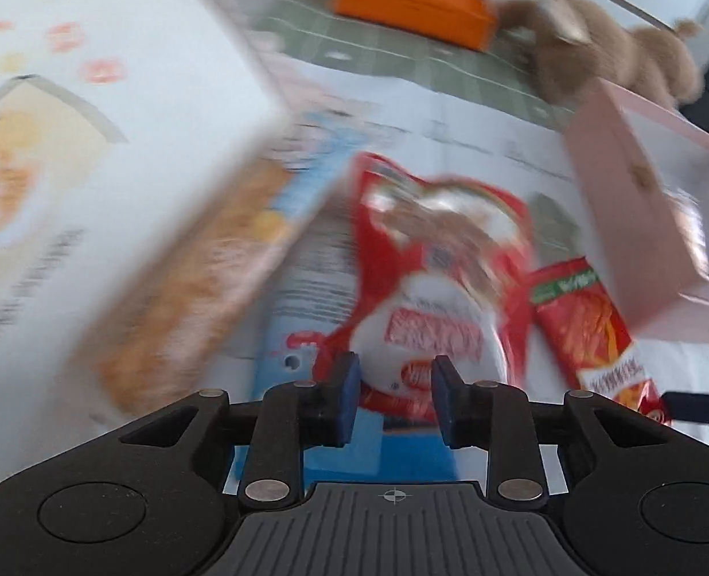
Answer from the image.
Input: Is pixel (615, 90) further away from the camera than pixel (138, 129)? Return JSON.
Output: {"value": true}
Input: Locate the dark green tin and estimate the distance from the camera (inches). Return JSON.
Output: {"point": null, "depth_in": null}
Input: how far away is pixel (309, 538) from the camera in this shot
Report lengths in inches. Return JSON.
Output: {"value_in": 2.1}
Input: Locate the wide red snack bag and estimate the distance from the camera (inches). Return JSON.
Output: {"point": [438, 261], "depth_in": 5.6}
